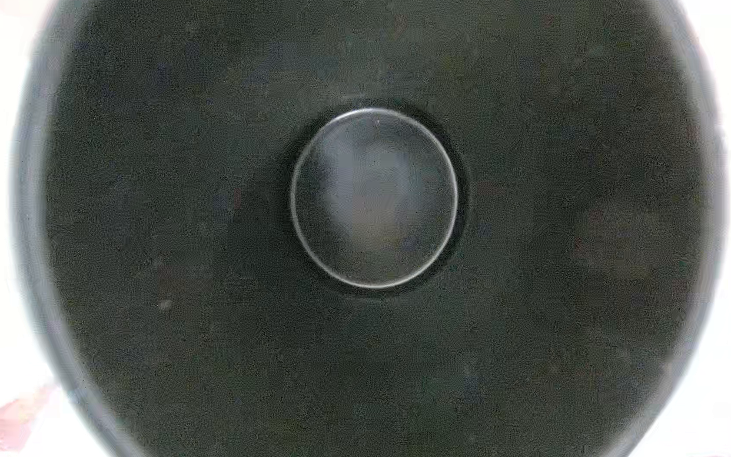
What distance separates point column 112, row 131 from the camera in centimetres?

Maybe 5.9 cm.

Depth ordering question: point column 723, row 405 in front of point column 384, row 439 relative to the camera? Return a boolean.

False

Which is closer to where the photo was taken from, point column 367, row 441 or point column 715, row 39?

It's point column 367, row 441.

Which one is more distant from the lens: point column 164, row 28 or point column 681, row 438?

That's point column 681, row 438.

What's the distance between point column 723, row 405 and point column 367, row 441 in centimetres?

About 21.1 cm apart.

